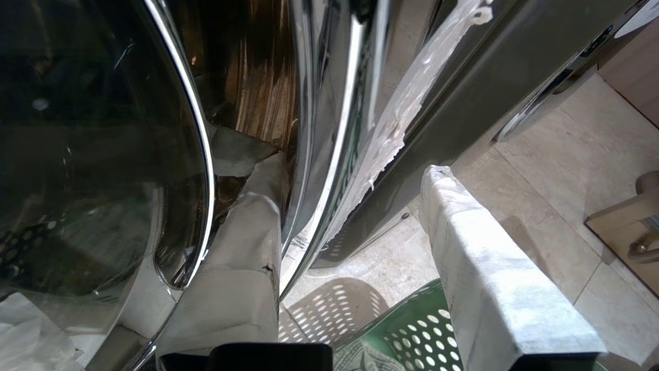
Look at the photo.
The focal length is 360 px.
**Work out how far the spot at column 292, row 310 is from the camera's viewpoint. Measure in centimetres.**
62

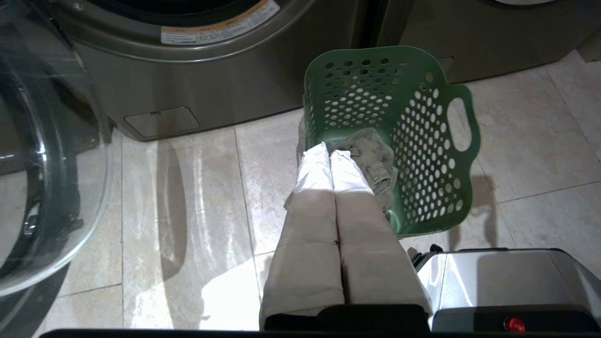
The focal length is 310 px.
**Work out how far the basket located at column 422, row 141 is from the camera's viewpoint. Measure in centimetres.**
66

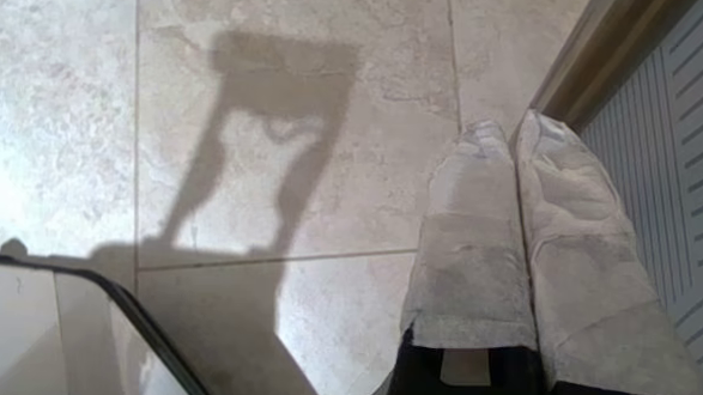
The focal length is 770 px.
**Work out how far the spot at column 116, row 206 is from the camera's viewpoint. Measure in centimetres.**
79

